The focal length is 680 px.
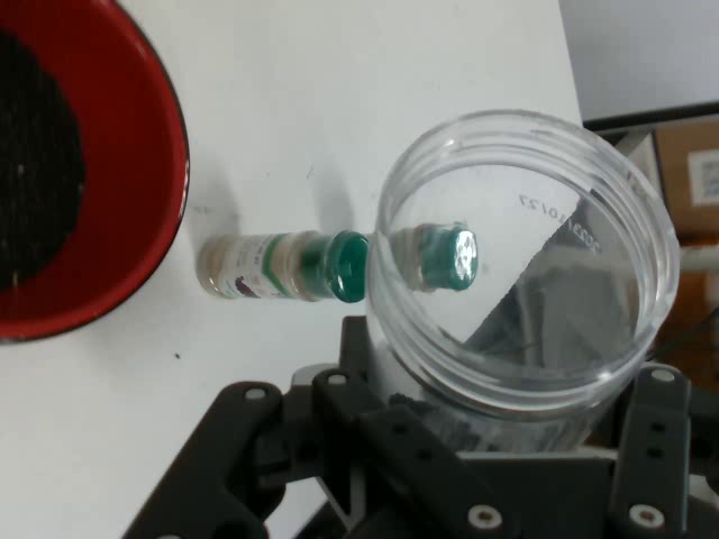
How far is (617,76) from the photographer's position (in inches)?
43.09

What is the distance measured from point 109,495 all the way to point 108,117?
0.619 feet

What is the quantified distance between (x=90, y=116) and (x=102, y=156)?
0.062 ft

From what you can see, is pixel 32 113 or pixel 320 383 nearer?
pixel 320 383

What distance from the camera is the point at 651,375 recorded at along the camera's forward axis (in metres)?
0.151

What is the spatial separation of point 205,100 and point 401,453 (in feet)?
1.069

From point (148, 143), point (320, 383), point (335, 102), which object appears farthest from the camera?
point (335, 102)

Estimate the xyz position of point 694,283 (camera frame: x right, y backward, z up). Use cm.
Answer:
(58.8, -120.6, -2.7)

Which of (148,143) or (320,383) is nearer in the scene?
(320,383)

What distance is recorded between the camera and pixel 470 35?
0.615 m

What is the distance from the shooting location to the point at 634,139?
1232mm

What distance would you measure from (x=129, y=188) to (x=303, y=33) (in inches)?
7.71

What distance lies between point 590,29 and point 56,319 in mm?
1019

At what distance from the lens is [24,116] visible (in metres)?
0.289

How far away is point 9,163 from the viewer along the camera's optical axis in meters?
0.280

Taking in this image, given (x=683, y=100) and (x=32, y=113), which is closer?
(x=32, y=113)

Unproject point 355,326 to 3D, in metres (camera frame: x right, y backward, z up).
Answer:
(-0.001, -0.176, -0.015)

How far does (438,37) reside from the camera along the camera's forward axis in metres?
0.577

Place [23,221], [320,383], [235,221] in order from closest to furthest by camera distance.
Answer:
[320,383]
[23,221]
[235,221]

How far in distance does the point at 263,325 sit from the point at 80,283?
0.493 feet

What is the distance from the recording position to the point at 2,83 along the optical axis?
282mm

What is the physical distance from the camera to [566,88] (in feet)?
2.541

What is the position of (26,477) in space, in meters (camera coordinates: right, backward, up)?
(-0.154, -0.316, -0.097)
